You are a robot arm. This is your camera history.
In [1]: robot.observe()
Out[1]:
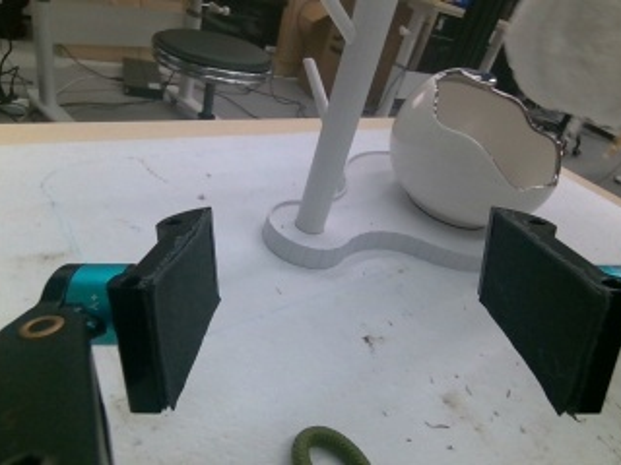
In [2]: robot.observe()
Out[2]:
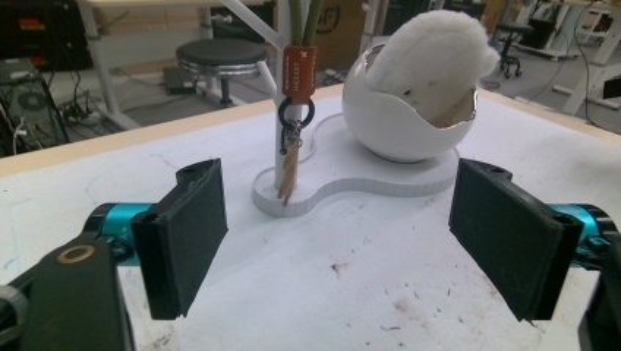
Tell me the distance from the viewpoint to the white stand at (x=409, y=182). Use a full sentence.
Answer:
The white stand at (x=409, y=182) has a depth from the camera of 306 mm.
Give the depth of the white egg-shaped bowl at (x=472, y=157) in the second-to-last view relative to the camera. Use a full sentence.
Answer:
The distance between the lens and the white egg-shaped bowl at (x=472, y=157) in the second-to-last view is 281 mm.
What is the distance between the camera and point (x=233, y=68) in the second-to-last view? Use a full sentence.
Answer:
The camera is separated from point (x=233, y=68) in the second-to-last view by 1009 mm.
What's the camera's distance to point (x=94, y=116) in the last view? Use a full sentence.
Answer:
Point (x=94, y=116) in the last view lies at roughly 1611 mm from the camera.
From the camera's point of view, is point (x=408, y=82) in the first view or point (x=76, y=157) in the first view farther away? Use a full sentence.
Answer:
As for point (x=76, y=157) in the first view and point (x=408, y=82) in the first view, the farther away is point (x=408, y=82) in the first view.
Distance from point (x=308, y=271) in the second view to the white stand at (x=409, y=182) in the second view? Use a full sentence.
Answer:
The white stand at (x=409, y=182) in the second view and point (x=308, y=271) in the second view sit about 141 mm from each other.
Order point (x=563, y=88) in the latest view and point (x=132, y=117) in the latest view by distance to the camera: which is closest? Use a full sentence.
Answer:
In the comparison between point (x=563, y=88) in the latest view and point (x=132, y=117) in the latest view, the closer to the camera is point (x=132, y=117) in the latest view.
